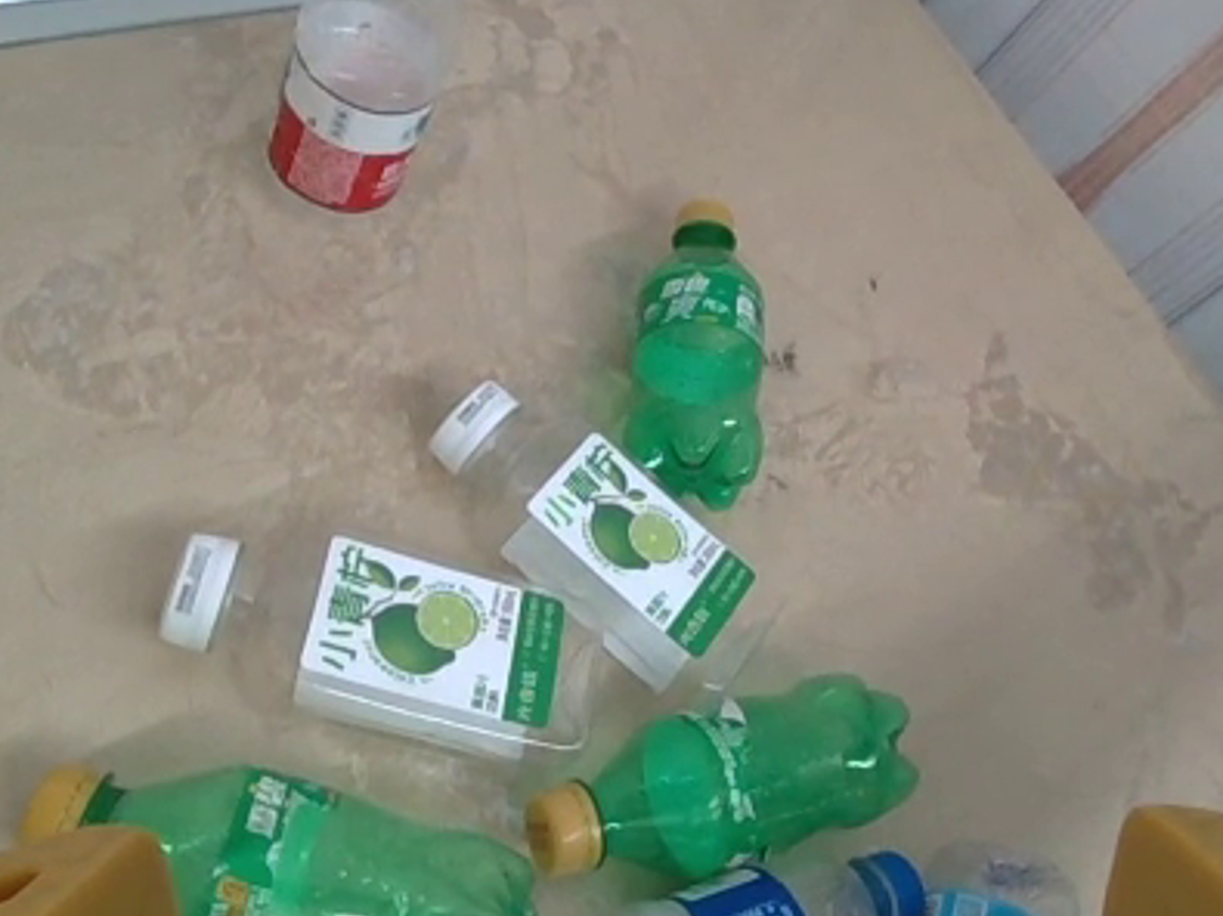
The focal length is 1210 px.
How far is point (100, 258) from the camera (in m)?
0.501
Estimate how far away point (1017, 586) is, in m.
0.630
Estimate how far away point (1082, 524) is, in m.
0.673
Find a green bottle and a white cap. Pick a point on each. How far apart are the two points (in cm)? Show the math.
Green bottle: pixel (317, 892), depth ~ 36.7 cm
White cap: pixel (202, 589), depth ~ 41.1 cm
Offset across the image ~ 10.0 cm
Depth offset = 41.1 - 36.7 = 4.4 cm
Total distance = sqrt(offset across the image**2 + depth offset**2) = sqrt(10.0**2 + 4.4**2) = 10.9 cm
